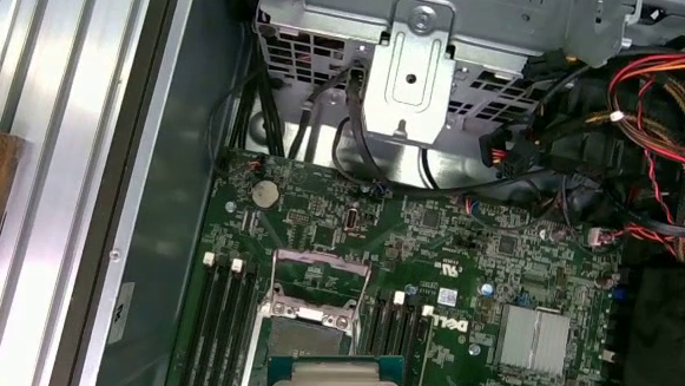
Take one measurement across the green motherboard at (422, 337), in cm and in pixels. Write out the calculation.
Actual size ≈ 30.4 cm
Endpoints: (185, 294), (600, 370)
Apparent size = √((600 - 185)² + (370 - 294)²) = 422 px
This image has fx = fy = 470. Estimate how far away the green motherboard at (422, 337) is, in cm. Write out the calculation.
Distance from the camera = focal length · actual size / apparent size = 470 · 30.4 / 422 = 33.9 cm
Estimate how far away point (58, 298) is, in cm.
36.2
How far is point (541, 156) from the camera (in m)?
0.279
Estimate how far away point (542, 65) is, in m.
0.258
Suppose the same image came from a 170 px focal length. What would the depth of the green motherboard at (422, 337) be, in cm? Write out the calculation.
Distance from the camera = focal length · actual size / apparent size = 170 · 30.4 / 422 = 12.2 cm
